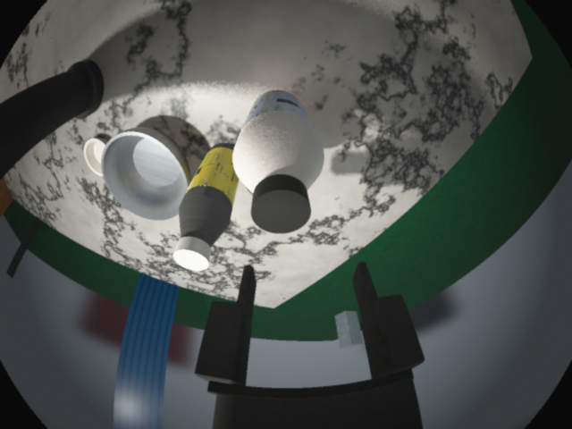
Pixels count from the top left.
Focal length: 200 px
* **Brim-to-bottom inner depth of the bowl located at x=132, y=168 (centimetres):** 4.8
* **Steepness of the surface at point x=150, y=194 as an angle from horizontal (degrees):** 50
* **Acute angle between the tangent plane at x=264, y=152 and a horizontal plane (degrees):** 61
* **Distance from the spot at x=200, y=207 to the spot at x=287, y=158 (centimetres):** 9.3
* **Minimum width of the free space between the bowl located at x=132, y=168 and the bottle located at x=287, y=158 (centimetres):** 8.3
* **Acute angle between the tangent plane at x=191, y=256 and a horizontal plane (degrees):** 1
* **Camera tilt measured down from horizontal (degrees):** 46
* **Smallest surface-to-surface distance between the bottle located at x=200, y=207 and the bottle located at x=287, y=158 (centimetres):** 3.5
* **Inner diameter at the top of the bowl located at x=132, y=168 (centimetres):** 13.3
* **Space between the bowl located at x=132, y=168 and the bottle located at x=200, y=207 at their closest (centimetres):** 1.1
